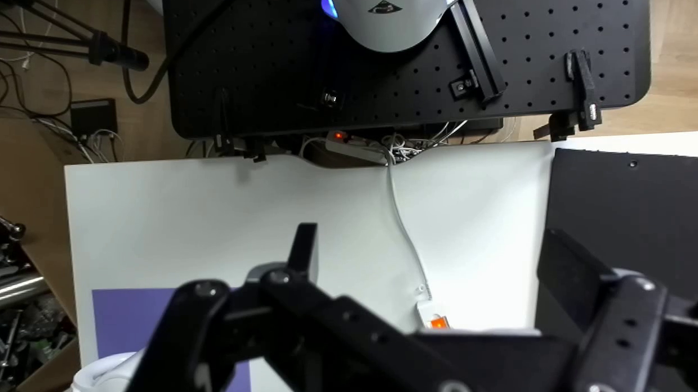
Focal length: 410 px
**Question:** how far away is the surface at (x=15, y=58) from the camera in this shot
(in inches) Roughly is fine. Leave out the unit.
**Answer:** 66

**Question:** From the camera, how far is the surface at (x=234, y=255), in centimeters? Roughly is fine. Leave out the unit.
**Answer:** 77

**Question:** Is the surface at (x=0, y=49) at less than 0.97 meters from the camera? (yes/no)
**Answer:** No

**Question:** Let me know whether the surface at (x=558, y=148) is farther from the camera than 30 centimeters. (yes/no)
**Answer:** Yes

